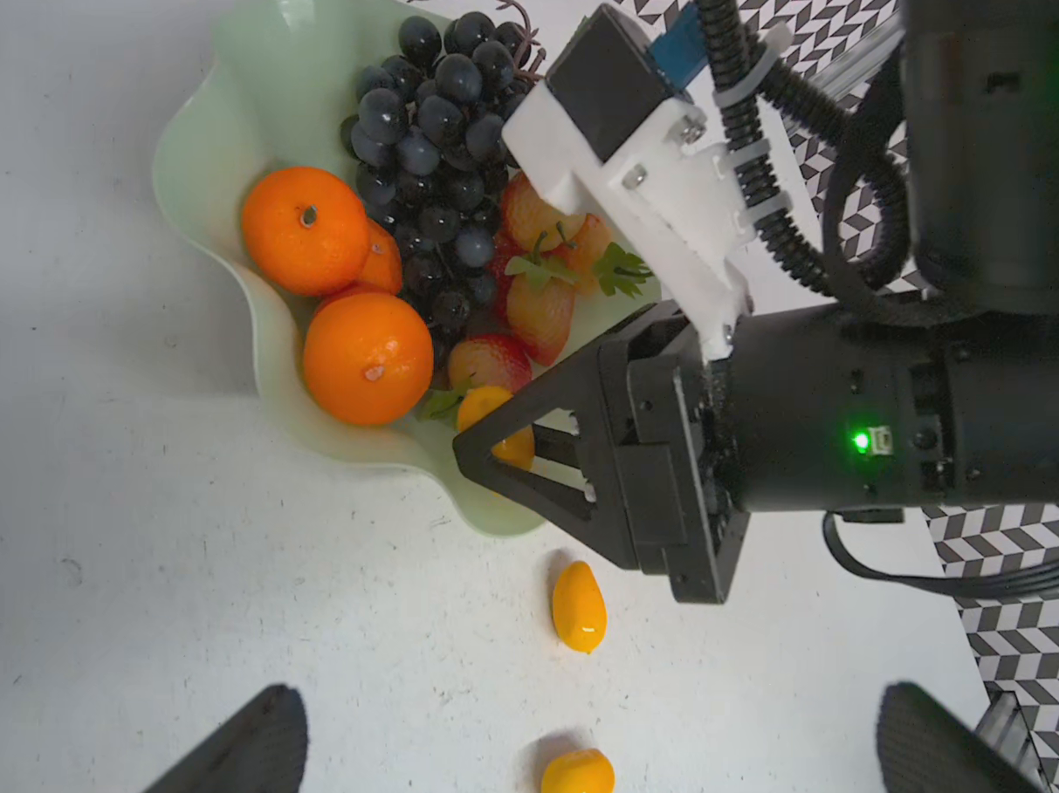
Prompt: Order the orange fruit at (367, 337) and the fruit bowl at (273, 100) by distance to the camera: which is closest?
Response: The orange fruit.

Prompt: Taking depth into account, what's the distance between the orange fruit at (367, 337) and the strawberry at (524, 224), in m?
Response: Around 0.097 m.

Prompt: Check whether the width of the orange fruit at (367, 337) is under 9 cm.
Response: Yes.

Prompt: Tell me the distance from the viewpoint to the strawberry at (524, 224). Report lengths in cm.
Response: Around 26.2 cm.

